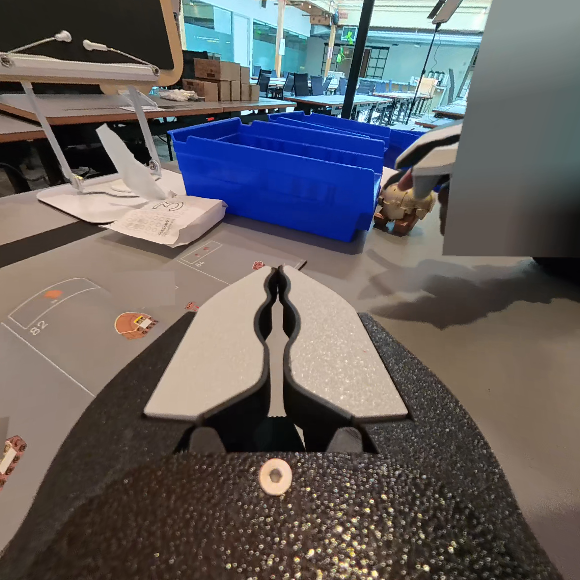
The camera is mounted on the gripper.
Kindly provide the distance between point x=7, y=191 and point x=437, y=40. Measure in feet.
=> 22.8
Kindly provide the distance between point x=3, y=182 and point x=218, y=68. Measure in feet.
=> 7.1
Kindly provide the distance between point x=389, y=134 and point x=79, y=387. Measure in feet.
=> 3.0
